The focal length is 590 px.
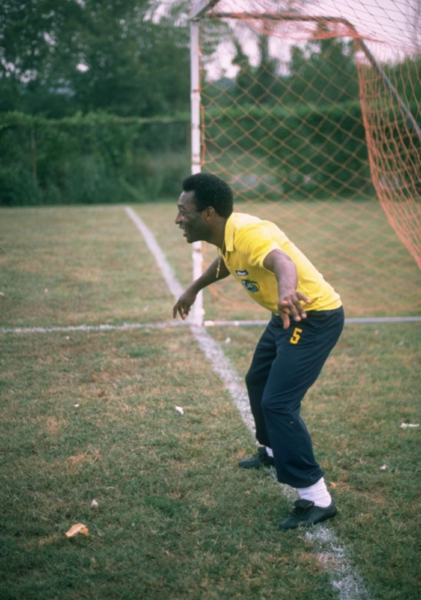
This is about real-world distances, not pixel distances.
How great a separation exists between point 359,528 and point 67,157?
16.5 m

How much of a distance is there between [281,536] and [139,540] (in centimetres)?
66

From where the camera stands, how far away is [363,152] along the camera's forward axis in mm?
18438

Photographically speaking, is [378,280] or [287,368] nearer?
[287,368]

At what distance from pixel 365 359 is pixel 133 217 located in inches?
391

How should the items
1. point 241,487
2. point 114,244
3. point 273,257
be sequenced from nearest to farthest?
point 273,257 < point 241,487 < point 114,244

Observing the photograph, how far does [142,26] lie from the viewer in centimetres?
3294

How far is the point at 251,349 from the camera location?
5.31m

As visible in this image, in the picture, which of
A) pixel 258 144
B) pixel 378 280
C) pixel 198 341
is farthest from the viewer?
pixel 258 144

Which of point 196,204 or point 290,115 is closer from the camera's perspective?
point 196,204

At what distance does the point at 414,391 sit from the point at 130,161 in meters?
15.8

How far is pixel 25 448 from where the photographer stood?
11.3 ft

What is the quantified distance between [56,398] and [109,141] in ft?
51.3

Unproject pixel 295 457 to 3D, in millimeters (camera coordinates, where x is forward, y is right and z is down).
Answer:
(2750, 399, 739)

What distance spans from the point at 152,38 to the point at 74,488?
34536 millimetres

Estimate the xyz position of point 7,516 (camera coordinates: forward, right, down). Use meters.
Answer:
(2.80, -0.97, 1.04)

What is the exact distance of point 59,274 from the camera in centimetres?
777

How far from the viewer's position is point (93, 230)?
11688 millimetres

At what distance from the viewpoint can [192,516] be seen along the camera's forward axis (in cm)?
285

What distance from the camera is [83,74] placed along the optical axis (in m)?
30.2

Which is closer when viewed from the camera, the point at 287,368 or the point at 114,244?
the point at 287,368

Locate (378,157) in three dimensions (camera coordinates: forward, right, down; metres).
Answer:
(7.22, 2.07, -1.76)

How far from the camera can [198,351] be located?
17.1 ft
